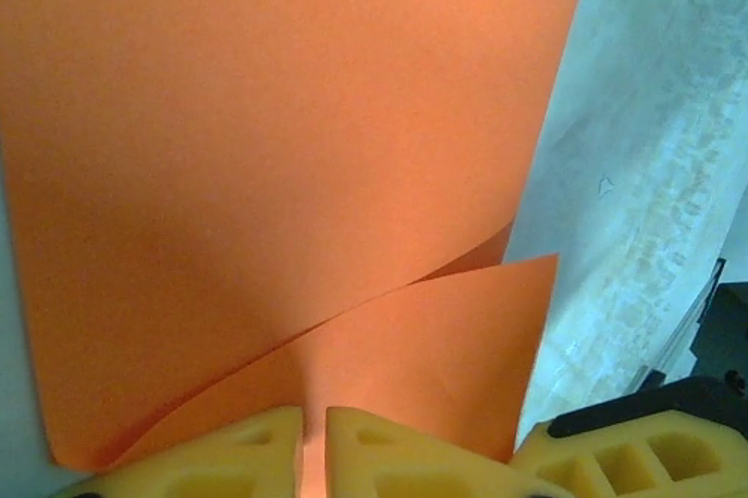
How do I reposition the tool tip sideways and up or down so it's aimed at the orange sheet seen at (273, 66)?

0.5 cm to the left, then 5.8 cm up

